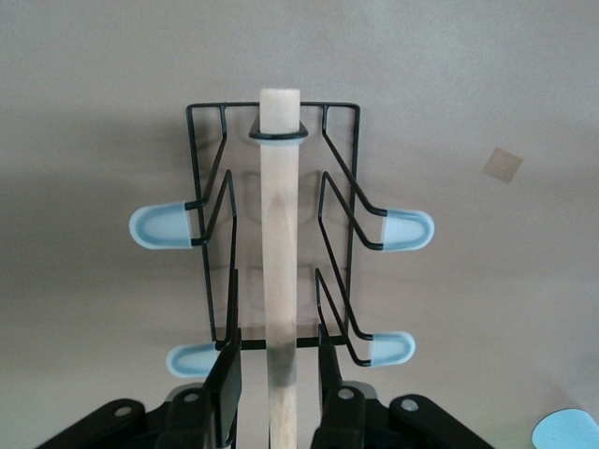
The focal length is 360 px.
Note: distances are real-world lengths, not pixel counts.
**Question:** Please give distance of the spot at pixel x=510, y=277 from the spot at pixel x=35, y=52. No need to be exact.
**Answer:** about 0.45 meters

**Question:** Based on this photo, what's the distance between the spot at pixel x=129, y=22 and the spot at pixel x=472, y=319? No need to be exact.
**Answer:** about 0.40 meters

**Question:** From where this photo was taken, how far away is the spot at pixel x=510, y=277? No need to be exact.
**Answer:** about 0.36 meters

**Question:** How far away from the viewer does the spot at pixel x=129, y=22 sit? No need to be exact.
**Answer:** about 0.26 meters

**Question:** At what distance from the camera does the spot at pixel x=92, y=335 appear? No need to be exact.
**Answer:** about 0.35 meters

**Question:** quick check: the spot at pixel x=35, y=52 or the spot at pixel x=320, y=432 closer to cam?
**Answer:** the spot at pixel x=320, y=432

